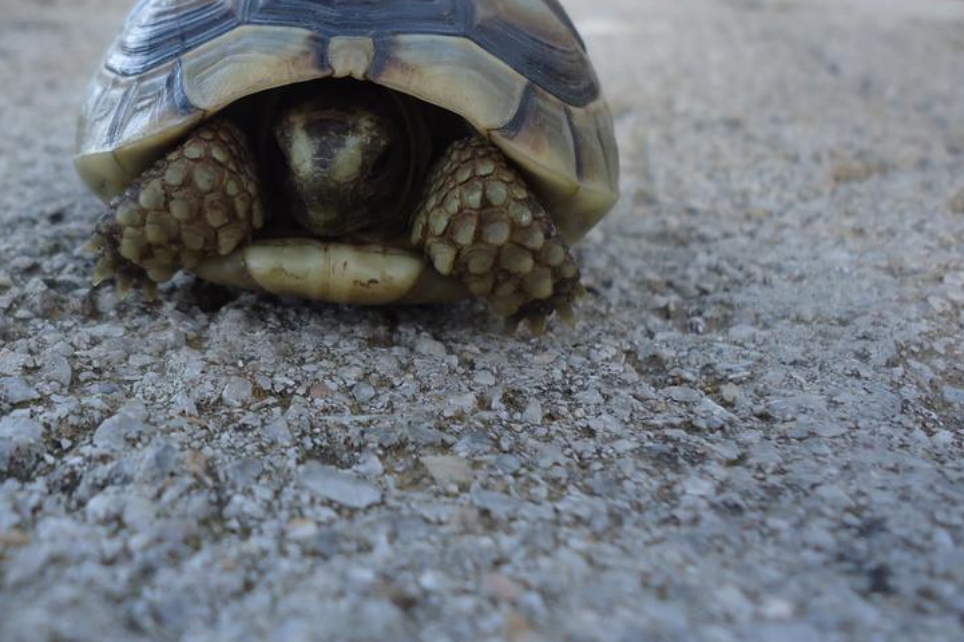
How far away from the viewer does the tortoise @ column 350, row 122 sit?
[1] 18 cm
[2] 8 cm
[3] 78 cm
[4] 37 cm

[1]

